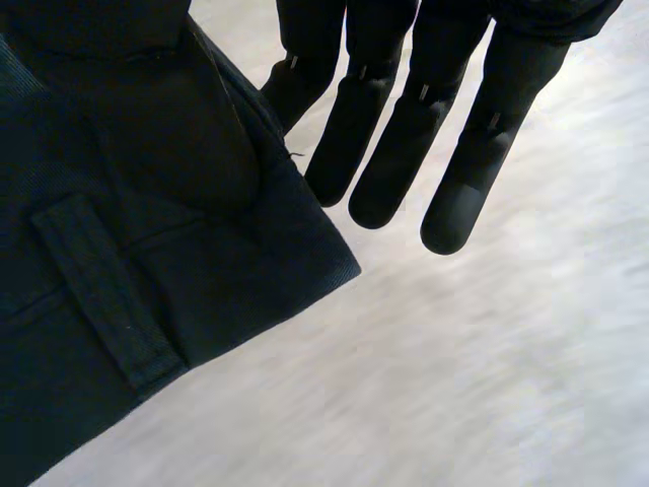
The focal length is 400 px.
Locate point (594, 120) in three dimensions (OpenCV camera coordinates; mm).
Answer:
(405, -177, 585)

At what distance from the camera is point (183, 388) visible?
0.467 meters

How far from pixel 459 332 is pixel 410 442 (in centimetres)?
14.4

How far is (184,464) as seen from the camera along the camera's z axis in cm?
44.7

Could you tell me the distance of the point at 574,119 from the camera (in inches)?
23.04

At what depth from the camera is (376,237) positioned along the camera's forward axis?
0.523m

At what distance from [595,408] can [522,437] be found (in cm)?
9.9

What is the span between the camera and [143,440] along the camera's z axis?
1.478ft

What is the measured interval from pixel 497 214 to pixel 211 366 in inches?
16.50

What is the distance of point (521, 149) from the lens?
569 mm

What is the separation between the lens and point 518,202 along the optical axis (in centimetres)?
54.7

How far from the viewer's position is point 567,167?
1.847 feet

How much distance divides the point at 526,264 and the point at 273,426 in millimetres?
380

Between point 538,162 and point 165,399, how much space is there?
58.1 cm

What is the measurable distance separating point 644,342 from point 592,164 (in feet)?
0.809

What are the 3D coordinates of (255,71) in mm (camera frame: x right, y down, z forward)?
(-94, -241, 570)

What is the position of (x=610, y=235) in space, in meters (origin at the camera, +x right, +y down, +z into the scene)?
(0.394, -0.006, 0.538)

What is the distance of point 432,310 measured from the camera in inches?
19.81
